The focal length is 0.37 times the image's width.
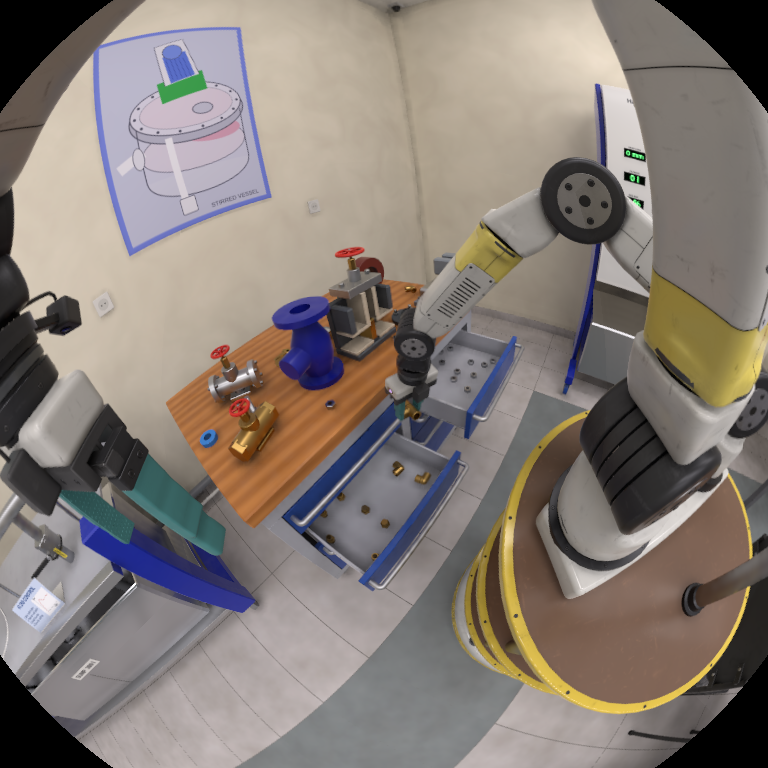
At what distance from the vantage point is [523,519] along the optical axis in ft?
1.127

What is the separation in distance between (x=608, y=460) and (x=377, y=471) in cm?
81.7

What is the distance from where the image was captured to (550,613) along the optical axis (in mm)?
230

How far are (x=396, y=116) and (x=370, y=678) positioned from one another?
350.0cm

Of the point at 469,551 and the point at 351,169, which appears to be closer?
the point at 469,551

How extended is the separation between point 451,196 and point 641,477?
2.567 m

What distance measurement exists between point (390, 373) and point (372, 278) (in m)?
0.273

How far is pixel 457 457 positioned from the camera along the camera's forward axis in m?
0.803

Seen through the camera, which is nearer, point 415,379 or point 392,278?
point 415,379

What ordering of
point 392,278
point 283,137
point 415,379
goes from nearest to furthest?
point 415,379, point 283,137, point 392,278

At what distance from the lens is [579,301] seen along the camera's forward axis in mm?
1893

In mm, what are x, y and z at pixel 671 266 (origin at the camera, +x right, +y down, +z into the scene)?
(149, -61, 83)

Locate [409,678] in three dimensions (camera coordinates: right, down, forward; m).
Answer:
(0.098, 1.132, 0.662)

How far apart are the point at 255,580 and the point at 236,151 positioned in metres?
2.120

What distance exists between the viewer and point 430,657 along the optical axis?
2.379ft

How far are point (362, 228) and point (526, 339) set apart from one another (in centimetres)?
161.0

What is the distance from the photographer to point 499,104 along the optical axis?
1.245 meters

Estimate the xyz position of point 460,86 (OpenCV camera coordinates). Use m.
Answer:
(0.600, -2.332, 1.274)

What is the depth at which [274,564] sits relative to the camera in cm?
110.2

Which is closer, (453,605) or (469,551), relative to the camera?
(453,605)

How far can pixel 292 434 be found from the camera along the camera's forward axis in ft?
2.105

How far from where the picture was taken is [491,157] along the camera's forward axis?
1.603 metres

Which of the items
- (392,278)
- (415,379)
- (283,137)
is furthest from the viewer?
(392,278)
